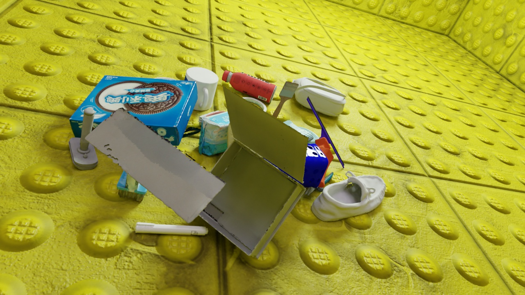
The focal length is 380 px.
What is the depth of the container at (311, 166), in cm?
83.8
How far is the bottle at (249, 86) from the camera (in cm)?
121.8
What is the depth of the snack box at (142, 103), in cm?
87.6
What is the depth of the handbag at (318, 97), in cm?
132.4
